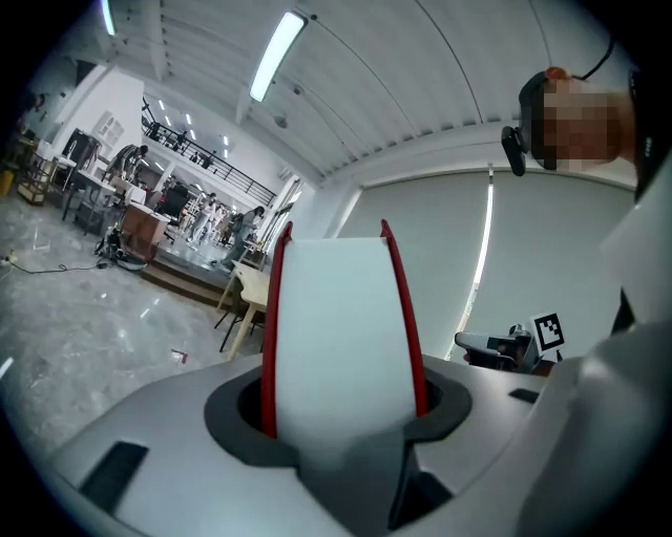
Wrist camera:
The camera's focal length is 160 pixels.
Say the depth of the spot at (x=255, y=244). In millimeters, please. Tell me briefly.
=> The spot at (x=255, y=244) is at a depth of 3072 mm.
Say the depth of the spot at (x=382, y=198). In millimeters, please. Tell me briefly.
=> The spot at (x=382, y=198) is at a depth of 1911 mm.
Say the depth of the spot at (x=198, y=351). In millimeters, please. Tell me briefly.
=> The spot at (x=198, y=351) is at a depth of 1042 mm.
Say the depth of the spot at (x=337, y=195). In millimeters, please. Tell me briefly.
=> The spot at (x=337, y=195) is at a depth of 2376 mm.
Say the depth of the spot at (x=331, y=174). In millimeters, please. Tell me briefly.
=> The spot at (x=331, y=174) is at a depth of 2748 mm.
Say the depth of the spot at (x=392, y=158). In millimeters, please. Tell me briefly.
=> The spot at (x=392, y=158) is at a depth of 1678 mm.
